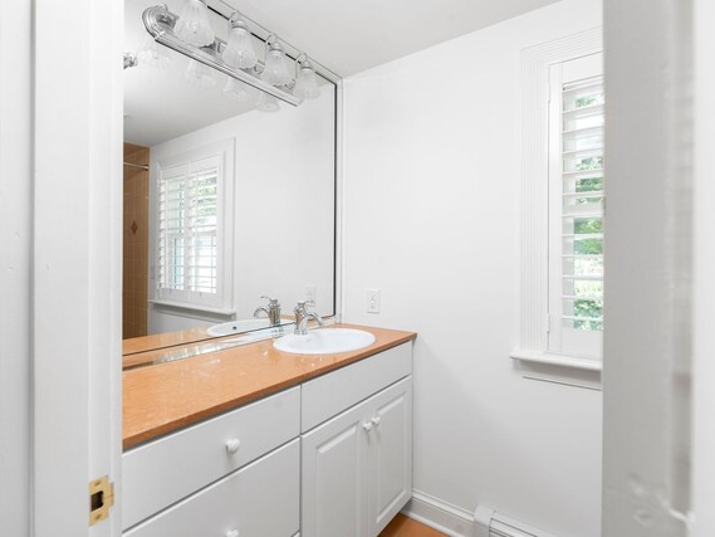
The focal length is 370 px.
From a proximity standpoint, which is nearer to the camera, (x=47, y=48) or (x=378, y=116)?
(x=47, y=48)

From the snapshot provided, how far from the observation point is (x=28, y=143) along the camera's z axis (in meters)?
0.42

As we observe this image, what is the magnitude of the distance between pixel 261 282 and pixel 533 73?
1.46 meters

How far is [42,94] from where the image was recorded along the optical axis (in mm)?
423

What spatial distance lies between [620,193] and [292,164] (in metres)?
1.81

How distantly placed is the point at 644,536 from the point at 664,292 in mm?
148

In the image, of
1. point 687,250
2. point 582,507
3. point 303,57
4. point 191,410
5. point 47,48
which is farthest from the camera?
point 303,57

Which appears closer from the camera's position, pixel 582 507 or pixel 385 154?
pixel 582 507

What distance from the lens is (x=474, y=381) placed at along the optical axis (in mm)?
1628

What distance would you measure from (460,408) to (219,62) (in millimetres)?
1801

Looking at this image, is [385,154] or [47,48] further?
[385,154]

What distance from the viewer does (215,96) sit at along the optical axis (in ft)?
5.15

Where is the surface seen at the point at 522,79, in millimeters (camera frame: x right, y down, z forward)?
(672, -771, 1498)

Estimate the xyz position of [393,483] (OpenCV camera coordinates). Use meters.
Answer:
(0.16, 0.95, 1.62)

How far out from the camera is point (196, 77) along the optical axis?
1.48m

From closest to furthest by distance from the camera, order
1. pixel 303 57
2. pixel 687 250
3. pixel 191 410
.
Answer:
1. pixel 687 250
2. pixel 191 410
3. pixel 303 57

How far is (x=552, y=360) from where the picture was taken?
141 cm

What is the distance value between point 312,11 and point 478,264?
4.16 ft

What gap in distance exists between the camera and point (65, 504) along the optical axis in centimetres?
45

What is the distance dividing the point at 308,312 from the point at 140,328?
0.74 m

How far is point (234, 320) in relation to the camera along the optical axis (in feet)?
5.36

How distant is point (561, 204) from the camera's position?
1429 mm

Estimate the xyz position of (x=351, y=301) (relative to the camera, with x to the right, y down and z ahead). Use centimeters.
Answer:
(-4, 18, 203)
